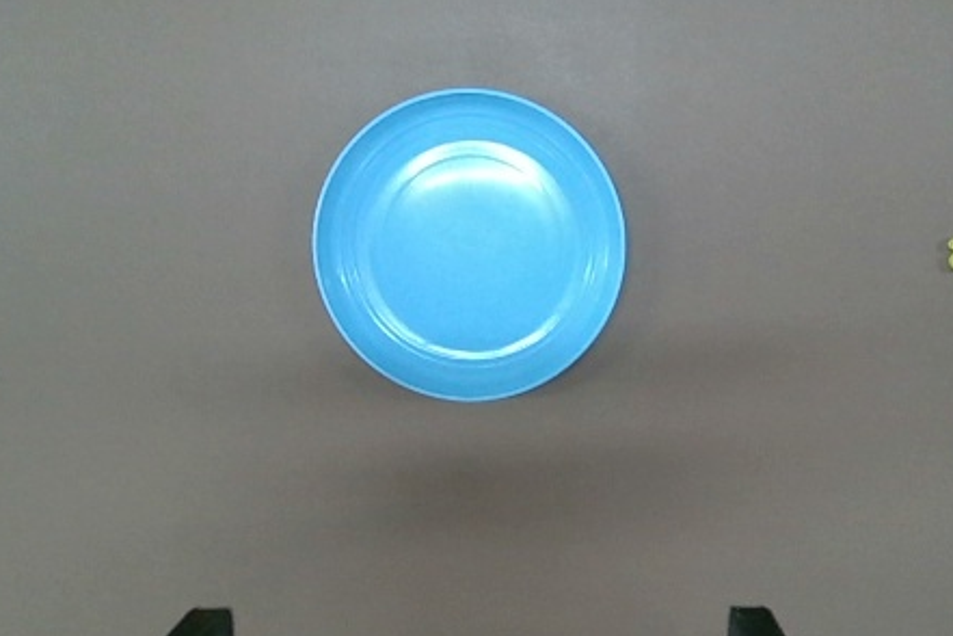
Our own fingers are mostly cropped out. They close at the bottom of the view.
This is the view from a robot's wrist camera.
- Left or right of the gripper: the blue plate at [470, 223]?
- left
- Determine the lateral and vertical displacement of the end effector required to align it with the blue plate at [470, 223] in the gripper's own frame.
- 0.033 m to the left, then 0.083 m up
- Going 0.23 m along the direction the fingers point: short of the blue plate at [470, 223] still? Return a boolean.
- true
